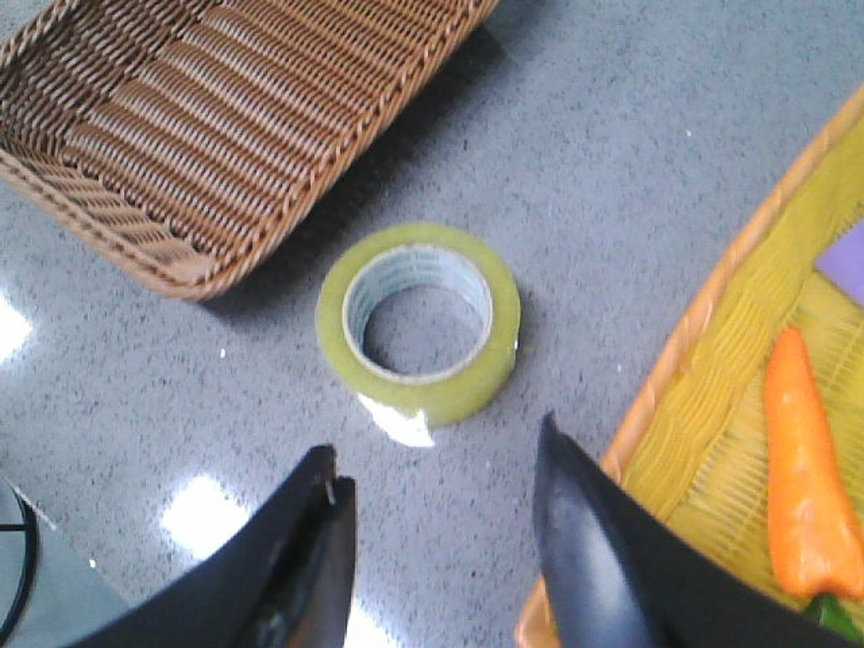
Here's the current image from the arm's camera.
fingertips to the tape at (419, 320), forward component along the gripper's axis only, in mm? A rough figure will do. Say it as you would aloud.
Two hundred eighty-two millimetres.
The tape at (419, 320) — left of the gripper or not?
Yep.
